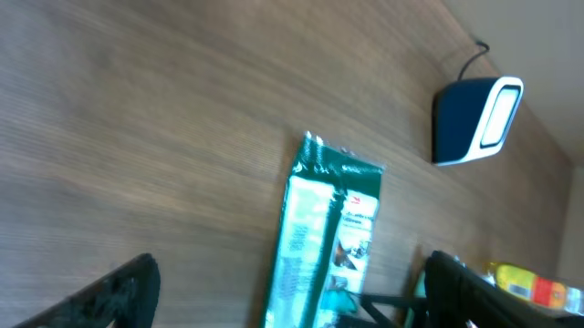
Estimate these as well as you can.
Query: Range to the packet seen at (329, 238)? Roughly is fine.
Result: 31 cm
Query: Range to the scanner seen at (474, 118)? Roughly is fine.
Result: 37 cm
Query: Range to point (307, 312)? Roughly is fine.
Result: 30 cm
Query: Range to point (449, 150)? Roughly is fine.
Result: 40 cm
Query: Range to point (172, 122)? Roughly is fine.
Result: 23 cm
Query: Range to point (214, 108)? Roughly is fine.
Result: 25 cm
